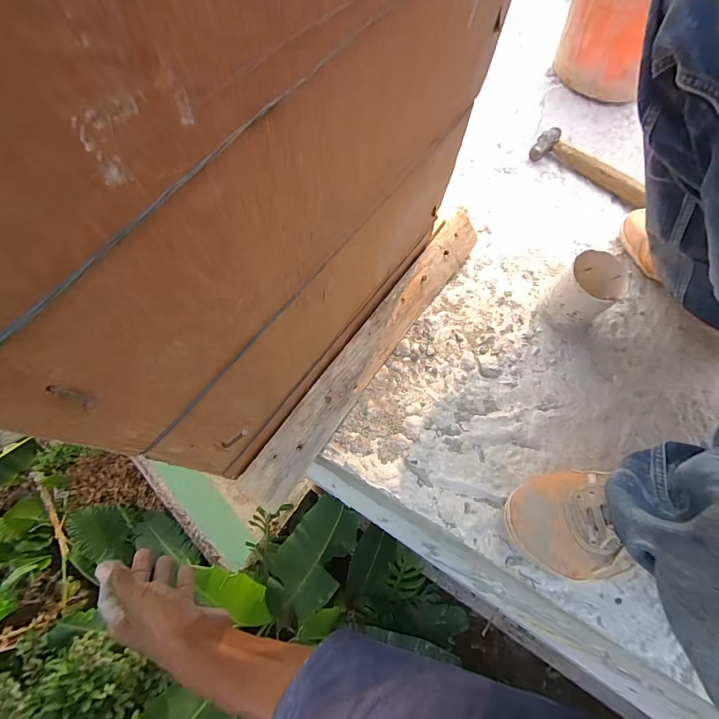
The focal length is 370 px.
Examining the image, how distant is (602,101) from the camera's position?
702 mm

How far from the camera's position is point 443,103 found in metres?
0.282

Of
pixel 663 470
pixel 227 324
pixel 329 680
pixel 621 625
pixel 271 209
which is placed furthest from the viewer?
pixel 621 625

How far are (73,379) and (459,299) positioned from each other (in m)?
0.478

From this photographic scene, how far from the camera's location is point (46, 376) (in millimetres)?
134

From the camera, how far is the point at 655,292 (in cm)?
56.4

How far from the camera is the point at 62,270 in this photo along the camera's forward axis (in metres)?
0.115

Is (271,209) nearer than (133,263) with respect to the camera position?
No

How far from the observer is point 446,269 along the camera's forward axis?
0.521 meters

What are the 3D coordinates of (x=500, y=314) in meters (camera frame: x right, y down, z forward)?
(0.202, -0.065, 0.532)

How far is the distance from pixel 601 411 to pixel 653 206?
26.2cm

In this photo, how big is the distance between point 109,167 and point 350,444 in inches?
15.36

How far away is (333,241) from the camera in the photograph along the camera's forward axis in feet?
0.883

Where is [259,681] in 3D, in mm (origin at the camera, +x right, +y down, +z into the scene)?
(-78, 251, 289)

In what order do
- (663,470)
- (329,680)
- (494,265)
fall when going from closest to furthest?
(329,680), (663,470), (494,265)

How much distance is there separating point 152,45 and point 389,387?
1.359 feet

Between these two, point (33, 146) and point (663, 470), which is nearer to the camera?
point (33, 146)

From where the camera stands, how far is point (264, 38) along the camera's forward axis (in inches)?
4.96

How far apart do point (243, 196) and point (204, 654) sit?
35.1 centimetres

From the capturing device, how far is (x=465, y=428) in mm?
473

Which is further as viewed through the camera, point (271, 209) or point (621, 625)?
point (621, 625)

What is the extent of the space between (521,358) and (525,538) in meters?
0.230

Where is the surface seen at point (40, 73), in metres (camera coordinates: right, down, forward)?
(-0.072, -0.065, 0.084)
